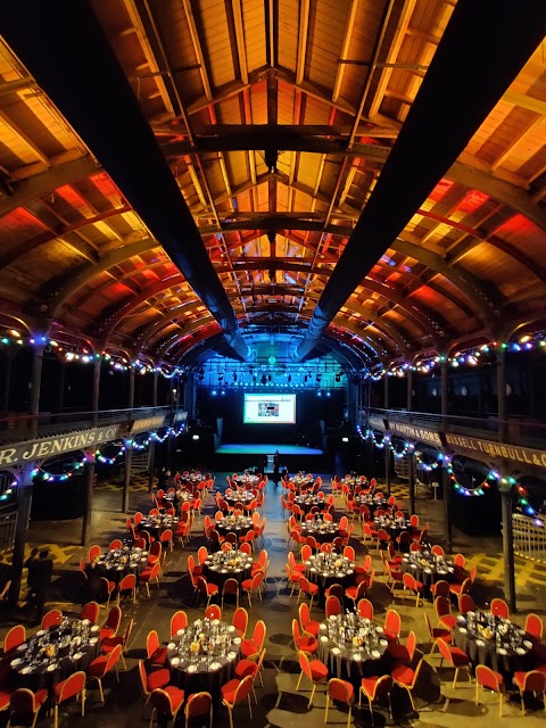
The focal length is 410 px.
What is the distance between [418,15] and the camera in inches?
170

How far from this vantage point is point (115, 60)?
2.51m

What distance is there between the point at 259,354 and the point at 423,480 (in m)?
13.3

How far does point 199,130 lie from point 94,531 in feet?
42.9

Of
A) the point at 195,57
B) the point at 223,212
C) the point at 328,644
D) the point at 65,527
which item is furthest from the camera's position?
the point at 65,527

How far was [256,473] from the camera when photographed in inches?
862

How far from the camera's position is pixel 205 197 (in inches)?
354

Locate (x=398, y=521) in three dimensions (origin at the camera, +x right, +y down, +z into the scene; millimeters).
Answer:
(3842, 4815, 12680)

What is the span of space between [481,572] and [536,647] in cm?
501

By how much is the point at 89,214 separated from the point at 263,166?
3.80 meters

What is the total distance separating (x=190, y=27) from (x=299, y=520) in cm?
1454

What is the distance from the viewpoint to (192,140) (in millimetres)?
5855

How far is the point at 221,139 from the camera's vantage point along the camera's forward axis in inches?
231

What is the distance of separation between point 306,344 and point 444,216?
10.0 m

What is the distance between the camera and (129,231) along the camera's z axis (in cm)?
1036

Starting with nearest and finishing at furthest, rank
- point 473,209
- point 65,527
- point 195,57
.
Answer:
point 195,57
point 473,209
point 65,527

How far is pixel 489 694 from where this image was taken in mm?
6375

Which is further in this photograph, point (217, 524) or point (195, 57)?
point (217, 524)

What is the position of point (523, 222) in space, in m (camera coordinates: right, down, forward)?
(4.55, -2.57, 7.52)

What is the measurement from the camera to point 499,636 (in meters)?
6.65

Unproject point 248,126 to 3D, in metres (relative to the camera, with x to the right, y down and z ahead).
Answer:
(-0.33, -3.22, 5.63)

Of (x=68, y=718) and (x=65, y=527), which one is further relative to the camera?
(x=65, y=527)

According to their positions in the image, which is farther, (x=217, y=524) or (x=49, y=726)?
(x=217, y=524)
